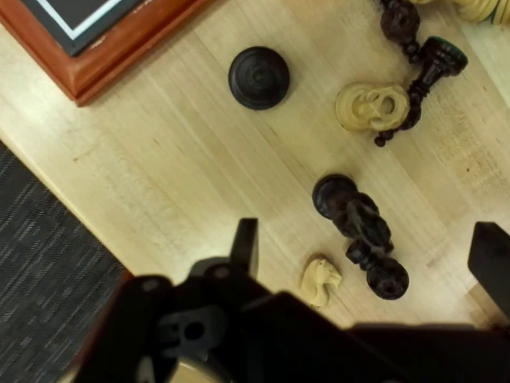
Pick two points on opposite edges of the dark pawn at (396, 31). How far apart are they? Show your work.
Real size ≈ 1.9 cm
Edge pixels: (382, 31), (416, 31)
Size in the image = 416 − 382 = 34 px
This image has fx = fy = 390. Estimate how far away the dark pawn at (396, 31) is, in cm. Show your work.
Distance = focal length × real size / size in the image = 390 × 1.9 / 34 = 21.8 cm
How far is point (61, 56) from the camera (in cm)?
21.0
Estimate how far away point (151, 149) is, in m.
0.241
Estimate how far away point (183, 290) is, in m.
0.112
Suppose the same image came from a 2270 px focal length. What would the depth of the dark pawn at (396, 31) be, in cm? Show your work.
Distance = focal length × real size / size in the image = 2270 × 1.9 / 34 = 126.9 cm
